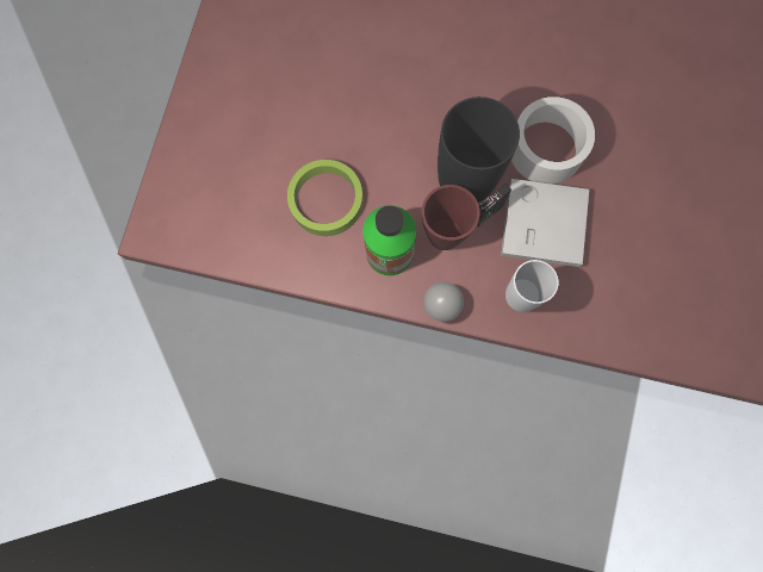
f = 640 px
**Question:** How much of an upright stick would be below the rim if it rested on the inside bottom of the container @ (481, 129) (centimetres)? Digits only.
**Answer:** 12.5

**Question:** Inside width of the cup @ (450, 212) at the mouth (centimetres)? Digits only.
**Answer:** 5.9

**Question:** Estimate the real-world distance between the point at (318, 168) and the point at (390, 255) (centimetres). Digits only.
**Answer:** 17.8

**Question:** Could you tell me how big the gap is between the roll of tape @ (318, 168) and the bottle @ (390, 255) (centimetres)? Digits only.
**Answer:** 2.9

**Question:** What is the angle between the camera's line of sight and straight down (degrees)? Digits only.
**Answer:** 12

